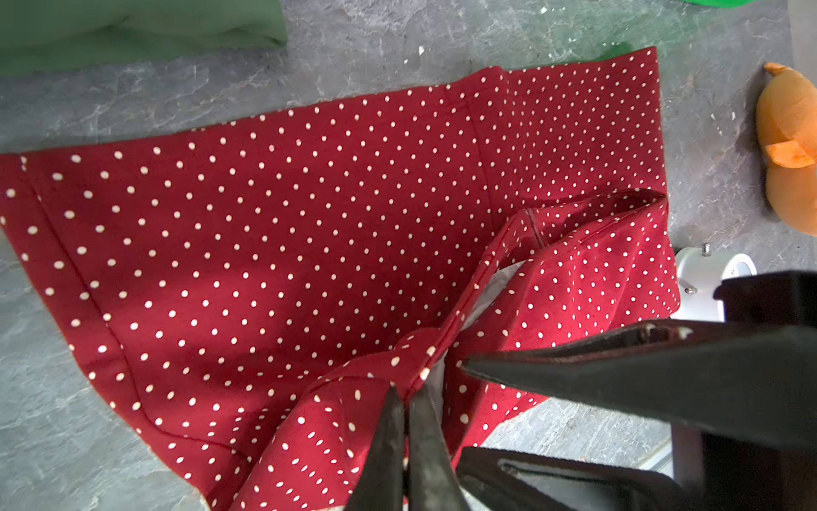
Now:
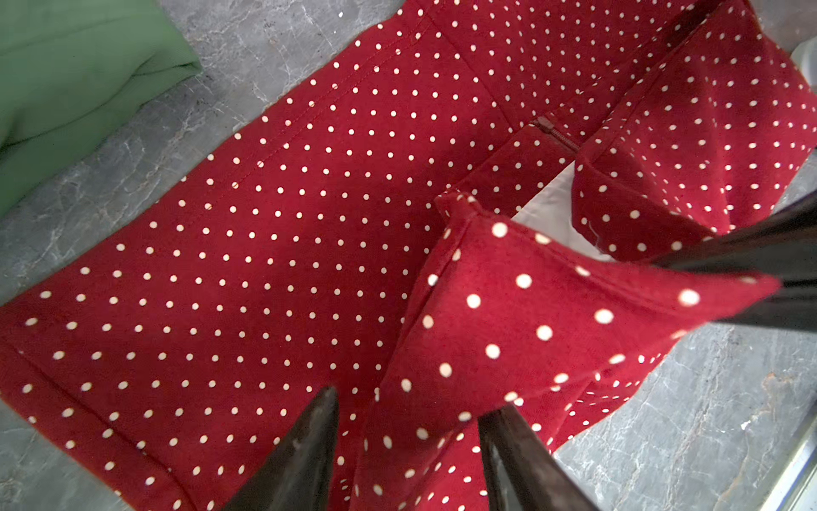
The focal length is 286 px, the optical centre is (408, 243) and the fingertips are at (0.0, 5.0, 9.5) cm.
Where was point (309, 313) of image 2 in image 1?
[288, 274]
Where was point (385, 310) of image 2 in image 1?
[346, 297]
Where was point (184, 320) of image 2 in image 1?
[183, 232]
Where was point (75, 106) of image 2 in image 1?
[176, 28]
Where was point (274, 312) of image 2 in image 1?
[261, 260]
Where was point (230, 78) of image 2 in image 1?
[302, 62]
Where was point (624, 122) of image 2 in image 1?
[579, 243]
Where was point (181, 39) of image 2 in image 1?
[280, 15]
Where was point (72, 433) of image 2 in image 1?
[55, 283]
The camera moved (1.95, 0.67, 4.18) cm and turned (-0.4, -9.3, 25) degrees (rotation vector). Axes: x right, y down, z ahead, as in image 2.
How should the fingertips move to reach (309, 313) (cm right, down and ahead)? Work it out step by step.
Same point in image 1: (288, 274)
Lens distortion: small
Without the rotation = (288, 274) rotated by (0.4, 9.3, -25) degrees = (361, 306)
Parallax in x = 361 - 309 = 52 px
Pixels from centre = 361 - 408 = -47 px
Depth = (focal length * move right - pixels from centre * move ahead) / parallax = (286 * 1.95 - (-47) * 4.18) / 52 = (557.7 - (-196.46)) / 52 = 754.16 / 52 = 14.5 cm
Right of the camera ≈ -5.0 cm
Down from the camera ≈ 3.3 cm
Offset = (right, down, depth) - fingertips = (-5.0, 3.3, 14.5) - (0.0, 5.0, 9.5) = (-5.0, -1.7, 5.0) cm
If I closed now, would that point be between the fingertips? no
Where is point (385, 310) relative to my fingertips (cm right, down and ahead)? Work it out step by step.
Same point in image 1: (346, 297)
Lens distortion: small
Without the rotation = (346, 297) rotated by (0.4, 9.3, -25) degrees = (419, 305)
Parallax in x = 419 - 385 = 34 px
Pixels from centre = 419 - 408 = 11 px
Depth = (focal length * move right - pixels from centre * move ahead) / parallax = (286 * 1.95 - 11 * 4.18) / 34 = (557.7 - 45.98) / 34 = 511.72 / 34 = 15.1 cm
Right of the camera ≈ -1.2 cm
Down from the camera ≈ 3.3 cm
Offset = (right, down, depth) - fingertips = (-1.2, 3.3, 15.1) - (0.0, 5.0, 9.5) = (-1.2, -1.7, 5.6) cm
If I closed now, would that point be between the fingertips? no
